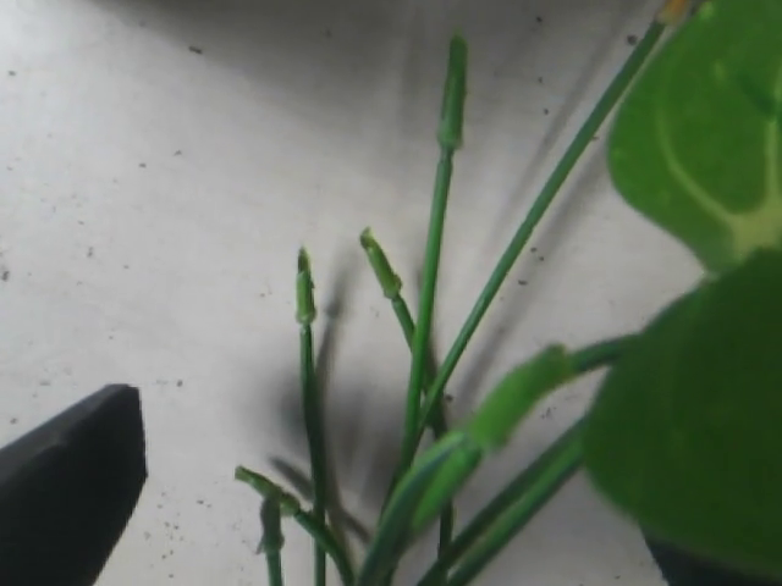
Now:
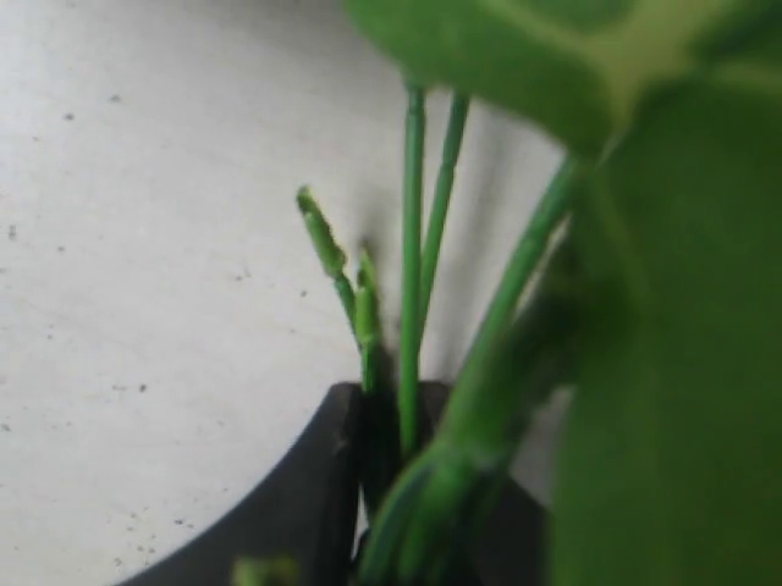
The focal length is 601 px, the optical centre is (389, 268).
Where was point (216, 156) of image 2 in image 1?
[251, 199]
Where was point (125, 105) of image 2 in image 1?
[185, 159]
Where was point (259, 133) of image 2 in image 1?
[284, 182]
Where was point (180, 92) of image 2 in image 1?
[226, 150]
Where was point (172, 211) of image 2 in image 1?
[214, 240]
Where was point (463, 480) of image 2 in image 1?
on the gripper
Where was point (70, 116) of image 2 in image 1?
[143, 166]
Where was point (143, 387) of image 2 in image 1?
[181, 381]
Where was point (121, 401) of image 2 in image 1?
[162, 392]
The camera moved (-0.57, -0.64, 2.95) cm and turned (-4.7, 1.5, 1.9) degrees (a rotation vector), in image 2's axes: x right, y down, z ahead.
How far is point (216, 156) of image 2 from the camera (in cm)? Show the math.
Same point in image 1: (251, 199)
Lens distortion: small
With the camera's turn undone = (251, 199) rotated by (4.7, -1.5, -1.9) degrees = (229, 153)
Shift in x = 229 − 216 = 13 px
Pixels from centre = 229 − 389 = -160 px
Depth = (focal length × move right − pixels from centre × move ahead) / shift = (601 × (-0.57) − (-160) × 2.95) / 13 = (-342.57 − (-472)) / 13 = 129.43 / 13 = 10.0 cm
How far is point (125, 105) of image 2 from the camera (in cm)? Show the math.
Same point in image 1: (185, 159)
Lens distortion: small
With the camera's turn undone = (185, 159) rotated by (4.7, -1.5, -1.9) degrees = (159, 113)
Shift in x = 159 − 125 = 34 px
Pixels from centre = 159 − 389 = -230 px
Depth = (focal length × move right − pixels from centre × move ahead) / shift = (601 × (-0.57) − (-230) × 2.95) / 34 = (-342.57 − (-678.5)) / 34 = 335.93 / 34 = 9.9 cm
